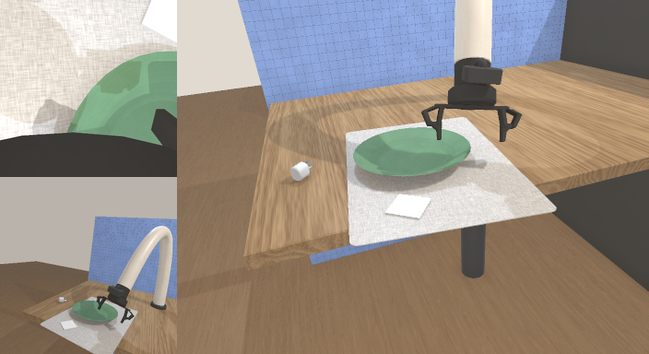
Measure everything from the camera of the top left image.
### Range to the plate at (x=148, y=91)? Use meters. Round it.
Depth: 0.16m.

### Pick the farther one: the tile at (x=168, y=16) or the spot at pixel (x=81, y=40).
Probably the tile at (x=168, y=16).

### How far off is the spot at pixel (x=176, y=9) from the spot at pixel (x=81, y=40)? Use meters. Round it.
I get 0.12m.

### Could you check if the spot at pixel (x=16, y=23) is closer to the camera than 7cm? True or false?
False

